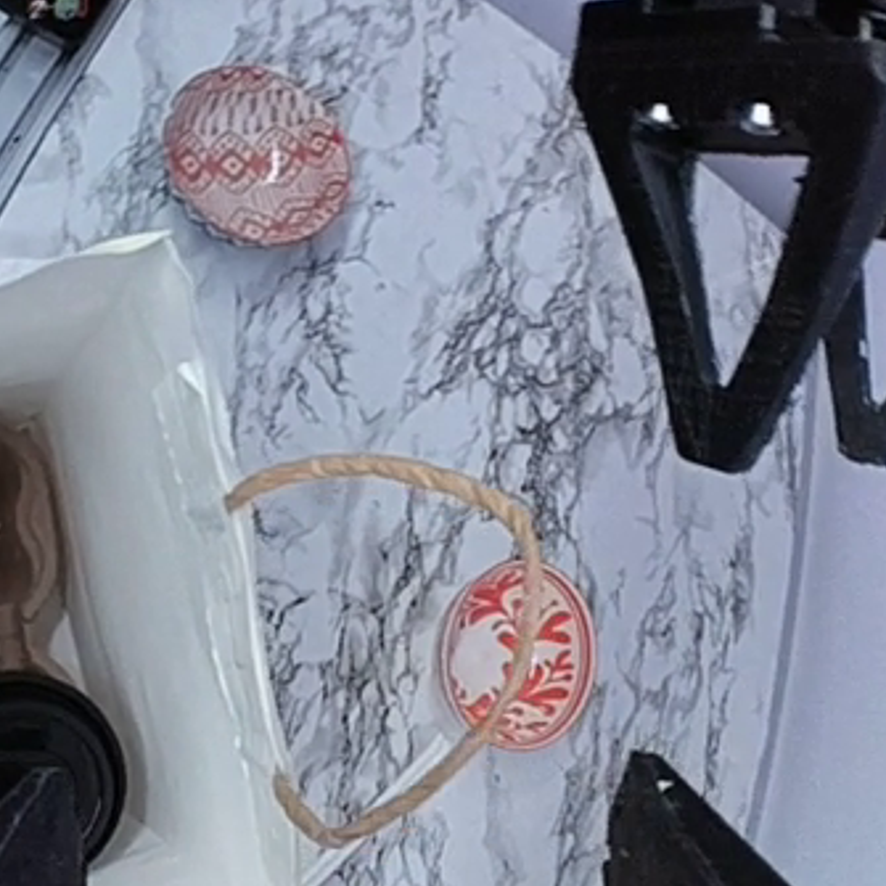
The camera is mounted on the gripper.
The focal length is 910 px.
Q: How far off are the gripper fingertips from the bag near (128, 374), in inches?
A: approx 8 inches
